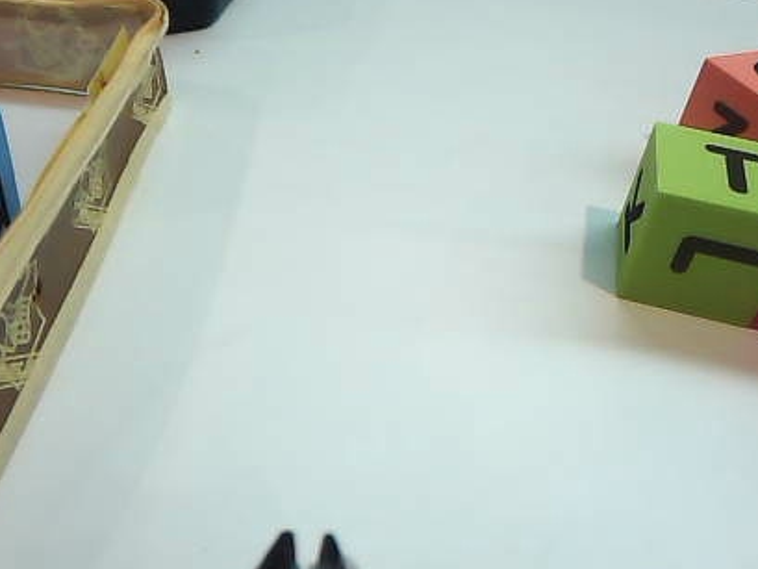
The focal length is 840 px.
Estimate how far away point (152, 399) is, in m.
0.256
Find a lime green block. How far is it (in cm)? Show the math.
Location: (710, 223)
Opposite edges: (689, 311), (731, 138)
Size in pixels = √((731 - 689)² + (311 - 138)²) = 178 px
Physical size ≈ 6.7 cm
Distance from the camera = focal length · physical size / size in pixels = 840 · 6.7 / 178 = 31.6 cm
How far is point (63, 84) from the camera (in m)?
0.380
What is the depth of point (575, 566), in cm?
22.9
